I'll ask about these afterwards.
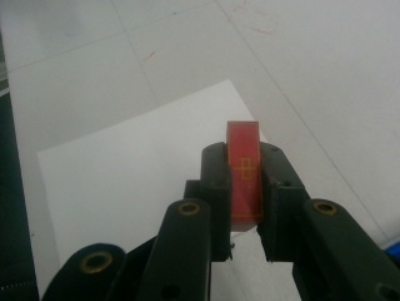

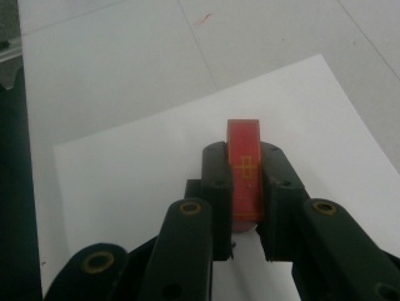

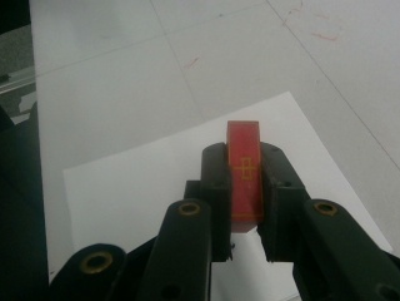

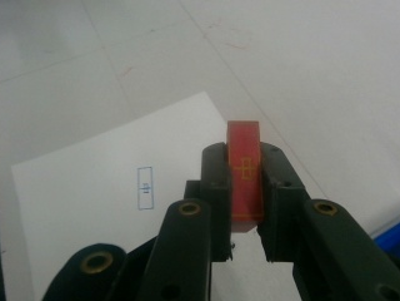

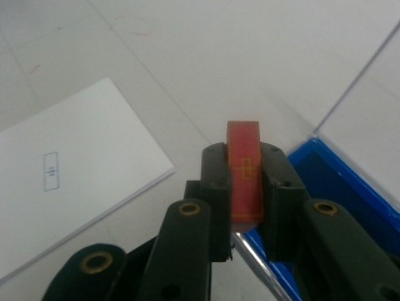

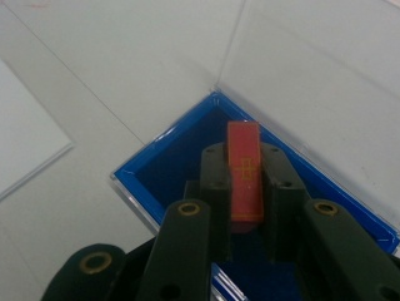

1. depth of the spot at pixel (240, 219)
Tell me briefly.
Estimated at 85mm.
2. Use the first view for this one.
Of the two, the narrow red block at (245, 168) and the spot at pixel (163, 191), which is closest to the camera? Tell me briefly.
Closer: the narrow red block at (245, 168)
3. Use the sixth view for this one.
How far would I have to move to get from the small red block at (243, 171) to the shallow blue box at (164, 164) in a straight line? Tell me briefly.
Around 75mm.
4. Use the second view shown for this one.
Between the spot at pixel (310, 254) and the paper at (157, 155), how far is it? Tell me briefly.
89mm
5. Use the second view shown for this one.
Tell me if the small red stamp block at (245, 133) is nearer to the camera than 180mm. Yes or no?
Yes
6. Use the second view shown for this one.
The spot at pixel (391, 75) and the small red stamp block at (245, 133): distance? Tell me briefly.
103mm
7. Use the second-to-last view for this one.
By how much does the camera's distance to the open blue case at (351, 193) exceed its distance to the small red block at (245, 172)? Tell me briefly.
by 74mm
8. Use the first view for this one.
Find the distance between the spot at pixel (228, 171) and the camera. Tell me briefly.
About 87mm.
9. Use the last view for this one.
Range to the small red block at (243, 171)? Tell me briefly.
Close to 91mm.
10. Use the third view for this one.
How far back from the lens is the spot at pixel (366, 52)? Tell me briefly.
Roughly 190mm.
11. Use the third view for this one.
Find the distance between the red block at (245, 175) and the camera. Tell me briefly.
Around 90mm.
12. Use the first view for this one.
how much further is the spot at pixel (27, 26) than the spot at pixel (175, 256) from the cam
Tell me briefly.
by 209mm
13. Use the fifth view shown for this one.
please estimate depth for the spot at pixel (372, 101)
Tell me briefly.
216mm from the camera.
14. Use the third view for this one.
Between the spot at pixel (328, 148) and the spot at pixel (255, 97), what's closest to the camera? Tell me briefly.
The spot at pixel (328, 148) is closest.
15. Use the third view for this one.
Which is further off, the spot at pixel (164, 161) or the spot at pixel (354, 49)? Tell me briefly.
The spot at pixel (354, 49) sits farther back.
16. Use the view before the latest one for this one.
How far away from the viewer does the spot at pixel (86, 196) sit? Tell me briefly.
It's about 188mm away.
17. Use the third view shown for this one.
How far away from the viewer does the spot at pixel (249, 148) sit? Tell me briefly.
It's about 94mm away.
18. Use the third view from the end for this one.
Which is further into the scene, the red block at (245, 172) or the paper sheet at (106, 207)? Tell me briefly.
It's the paper sheet.
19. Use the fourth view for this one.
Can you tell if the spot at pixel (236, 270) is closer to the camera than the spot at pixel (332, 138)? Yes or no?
Yes
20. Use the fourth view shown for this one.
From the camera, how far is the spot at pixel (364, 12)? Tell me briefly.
It's about 269mm away.
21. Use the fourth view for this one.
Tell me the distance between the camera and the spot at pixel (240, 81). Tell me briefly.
Approximately 231mm.
